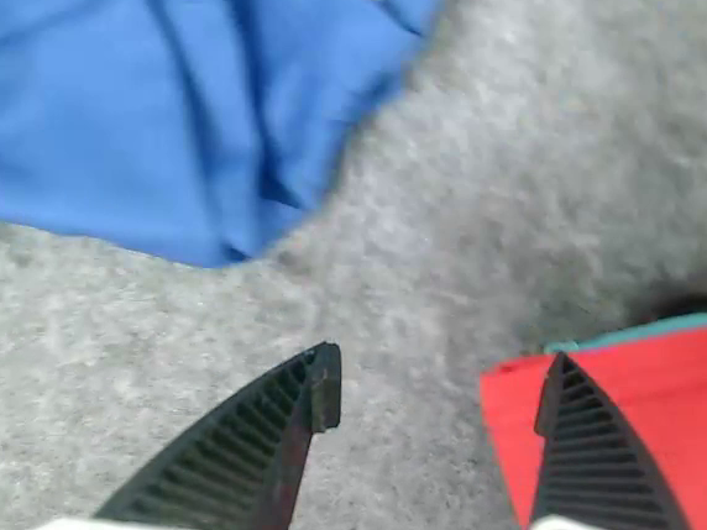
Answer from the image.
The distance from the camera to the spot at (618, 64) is 17.8 cm.
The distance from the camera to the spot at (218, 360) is 19.2 cm.
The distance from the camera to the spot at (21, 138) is 16.9 cm.
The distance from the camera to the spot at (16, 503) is 20.1 cm.
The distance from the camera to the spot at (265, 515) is 8.8 cm.
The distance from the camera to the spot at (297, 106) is 16.7 cm.
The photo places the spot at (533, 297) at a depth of 19.4 cm.
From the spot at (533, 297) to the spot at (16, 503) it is 19.7 cm.
